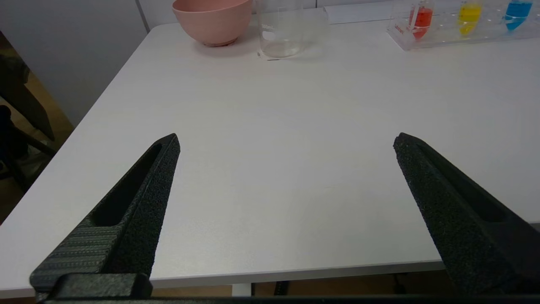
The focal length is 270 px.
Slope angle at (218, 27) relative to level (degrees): 67
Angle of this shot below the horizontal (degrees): 46
